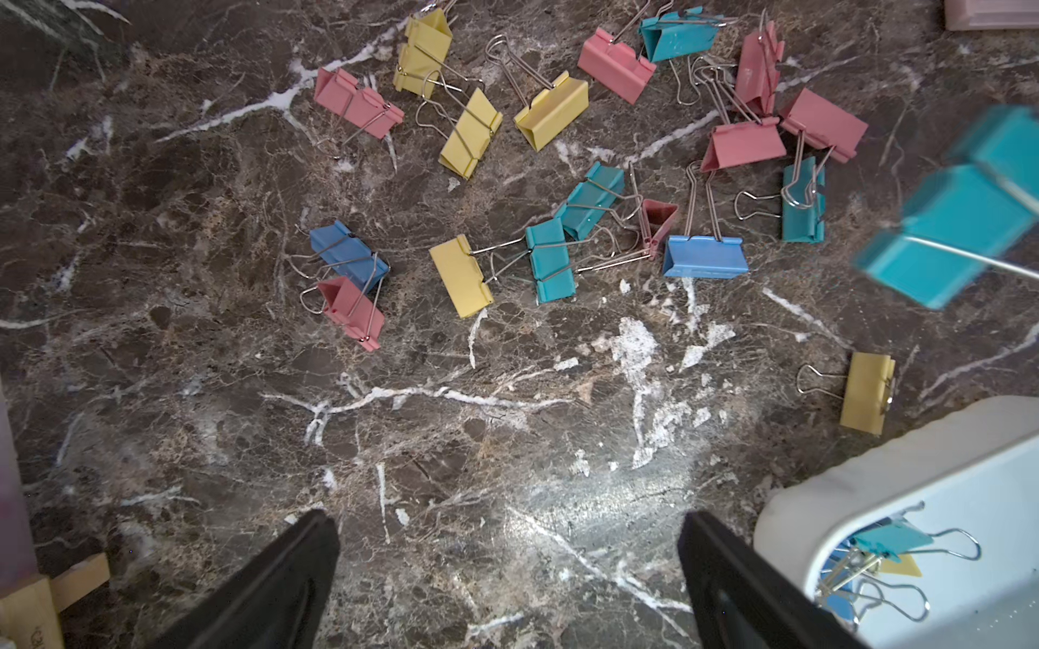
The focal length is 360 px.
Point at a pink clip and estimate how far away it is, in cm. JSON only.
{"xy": [622, 71], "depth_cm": 25.5}
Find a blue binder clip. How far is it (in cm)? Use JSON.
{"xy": [597, 192], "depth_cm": 25.4}
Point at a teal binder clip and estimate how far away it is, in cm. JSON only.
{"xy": [550, 260], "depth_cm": 25.7}
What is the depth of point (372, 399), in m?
0.270
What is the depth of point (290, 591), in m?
0.072
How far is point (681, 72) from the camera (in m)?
0.270
